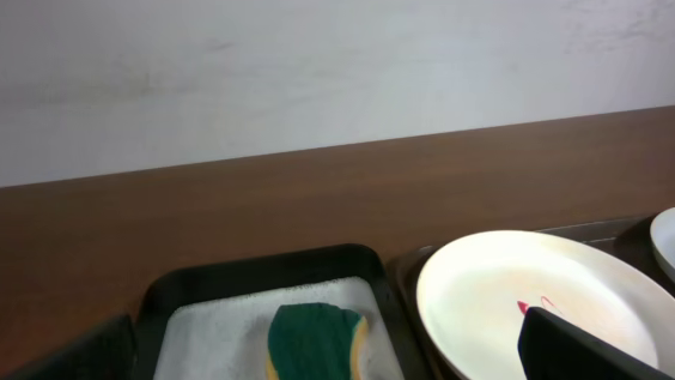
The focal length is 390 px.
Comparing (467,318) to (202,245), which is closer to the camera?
(467,318)

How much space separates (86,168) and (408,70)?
1.741ft

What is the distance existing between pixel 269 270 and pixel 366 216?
6.11 inches

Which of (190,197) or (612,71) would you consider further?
(612,71)

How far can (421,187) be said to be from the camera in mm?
511

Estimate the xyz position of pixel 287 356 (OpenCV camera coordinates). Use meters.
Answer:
(-0.033, 0.109, 0.253)

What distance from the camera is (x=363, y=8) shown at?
0.561 meters

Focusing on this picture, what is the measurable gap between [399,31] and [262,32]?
0.201 m

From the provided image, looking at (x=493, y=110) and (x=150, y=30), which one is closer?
(x=150, y=30)

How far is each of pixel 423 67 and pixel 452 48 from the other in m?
0.053

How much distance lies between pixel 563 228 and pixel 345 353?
27.8 cm

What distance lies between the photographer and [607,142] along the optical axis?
59.7cm

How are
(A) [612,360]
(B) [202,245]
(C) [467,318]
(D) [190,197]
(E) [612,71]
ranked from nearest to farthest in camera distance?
1. (A) [612,360]
2. (C) [467,318]
3. (B) [202,245]
4. (D) [190,197]
5. (E) [612,71]

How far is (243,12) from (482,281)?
460 mm

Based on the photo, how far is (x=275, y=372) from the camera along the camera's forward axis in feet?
0.809

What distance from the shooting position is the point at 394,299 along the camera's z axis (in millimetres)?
318

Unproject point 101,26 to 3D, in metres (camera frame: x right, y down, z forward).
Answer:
(-0.320, -0.220, 0.519)

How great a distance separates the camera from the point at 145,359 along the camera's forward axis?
0.932 ft

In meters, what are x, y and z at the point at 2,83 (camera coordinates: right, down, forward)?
(-0.467, -0.149, 0.531)

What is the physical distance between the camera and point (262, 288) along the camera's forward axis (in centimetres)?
34.6

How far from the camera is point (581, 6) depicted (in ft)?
1.993

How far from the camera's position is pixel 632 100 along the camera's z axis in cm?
69.9

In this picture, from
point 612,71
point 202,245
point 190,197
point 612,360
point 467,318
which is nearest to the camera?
point 612,360
